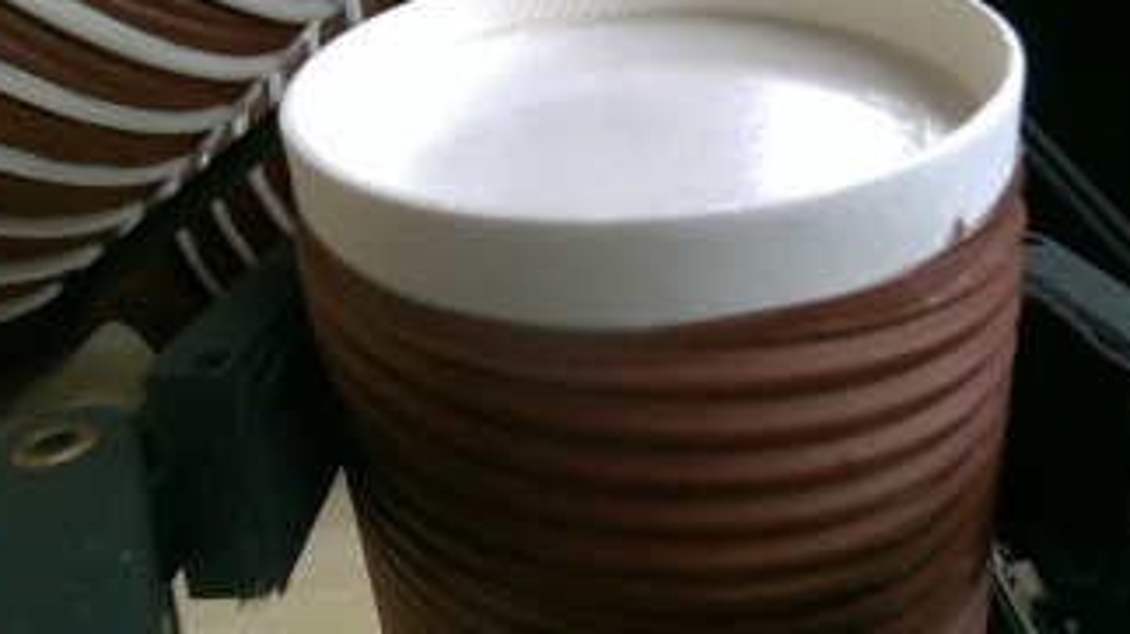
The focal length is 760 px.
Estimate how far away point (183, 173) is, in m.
0.148
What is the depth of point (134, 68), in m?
0.116
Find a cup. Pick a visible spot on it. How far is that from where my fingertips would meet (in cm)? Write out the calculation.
Where the fingertips would meet: at (646, 264), depth: about 11.4 cm
Cup: at (526, 243), depth: about 5.3 cm
Ahead = object depth - fingertip depth = 5.3 - 11.4 = -6.1 cm
Right of the fingertips: about -1.3 cm
Down from the fingertips: about -0.5 cm
Distance = sqrt(ahead^2 + right^2 + down^2) = sqrt((-6.1)^2 + (-1.3)^2 + (-0.5)^2) = 6.3 cm
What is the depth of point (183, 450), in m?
0.067
